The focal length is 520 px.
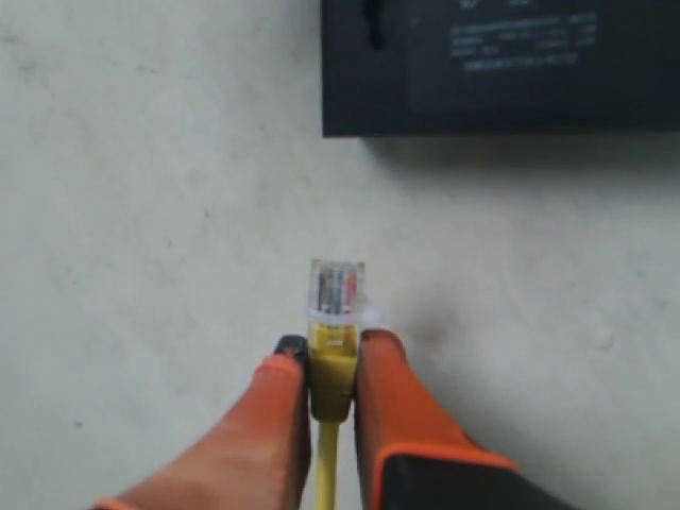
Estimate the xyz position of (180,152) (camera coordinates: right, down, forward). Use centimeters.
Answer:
(-4.9, -2.5, 16.4)

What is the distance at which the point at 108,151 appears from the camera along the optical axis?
0.176 meters

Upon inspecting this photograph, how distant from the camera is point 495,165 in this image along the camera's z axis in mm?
127

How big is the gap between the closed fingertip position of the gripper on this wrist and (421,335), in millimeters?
33

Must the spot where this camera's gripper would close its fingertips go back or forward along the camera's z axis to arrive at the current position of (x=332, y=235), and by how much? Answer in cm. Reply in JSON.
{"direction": "forward", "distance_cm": 2.8}

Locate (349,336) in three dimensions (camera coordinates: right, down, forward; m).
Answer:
(0.002, 0.022, 0.109)

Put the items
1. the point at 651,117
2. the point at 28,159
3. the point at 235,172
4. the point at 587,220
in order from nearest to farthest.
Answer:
the point at 651,117
the point at 587,220
the point at 235,172
the point at 28,159

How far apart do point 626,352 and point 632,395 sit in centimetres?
1.1

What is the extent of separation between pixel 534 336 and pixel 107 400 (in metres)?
0.156

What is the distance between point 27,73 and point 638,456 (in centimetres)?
21.8

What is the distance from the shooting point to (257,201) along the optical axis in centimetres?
15.6

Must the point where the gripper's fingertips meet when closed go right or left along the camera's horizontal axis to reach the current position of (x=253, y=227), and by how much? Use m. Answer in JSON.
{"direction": "left", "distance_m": 0.025}

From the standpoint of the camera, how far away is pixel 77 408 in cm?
20.7

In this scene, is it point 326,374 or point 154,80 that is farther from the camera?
point 154,80

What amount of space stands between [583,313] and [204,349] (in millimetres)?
116

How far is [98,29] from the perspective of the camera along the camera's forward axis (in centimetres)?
16.8

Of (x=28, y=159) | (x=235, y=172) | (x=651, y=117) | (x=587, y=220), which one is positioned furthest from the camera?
(x=28, y=159)

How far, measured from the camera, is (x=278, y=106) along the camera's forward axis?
148mm

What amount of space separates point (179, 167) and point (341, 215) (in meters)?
0.057

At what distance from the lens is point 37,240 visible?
198 mm

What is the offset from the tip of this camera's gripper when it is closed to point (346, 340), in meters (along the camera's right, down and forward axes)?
(0.002, -0.009, -0.011)

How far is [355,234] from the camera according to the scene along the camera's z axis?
145 mm

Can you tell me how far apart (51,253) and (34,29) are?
7.9cm

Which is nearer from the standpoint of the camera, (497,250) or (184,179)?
(497,250)

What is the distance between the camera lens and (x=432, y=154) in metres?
0.132

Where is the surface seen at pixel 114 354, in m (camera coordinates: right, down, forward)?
(-0.082, 0.045, 0.193)

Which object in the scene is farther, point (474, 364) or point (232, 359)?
point (232, 359)
